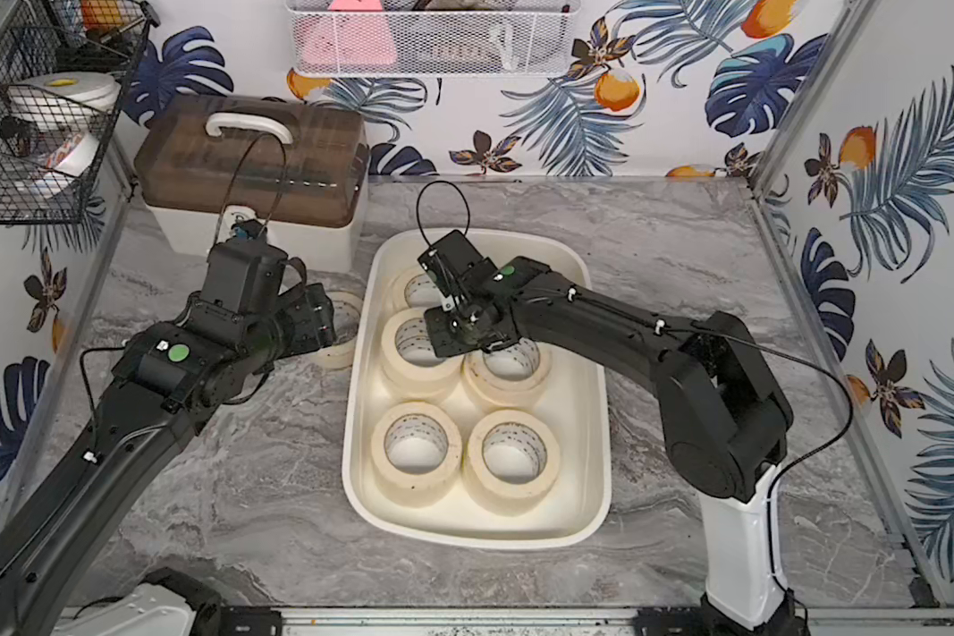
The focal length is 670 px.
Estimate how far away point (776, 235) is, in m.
1.216
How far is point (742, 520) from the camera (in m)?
0.564
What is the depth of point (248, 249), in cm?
58.4
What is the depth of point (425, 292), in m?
1.063
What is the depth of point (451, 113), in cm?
115.6
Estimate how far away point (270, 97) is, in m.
1.141
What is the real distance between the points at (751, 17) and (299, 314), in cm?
83.1
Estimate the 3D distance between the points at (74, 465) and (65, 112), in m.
0.517
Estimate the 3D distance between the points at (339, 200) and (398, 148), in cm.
28.3
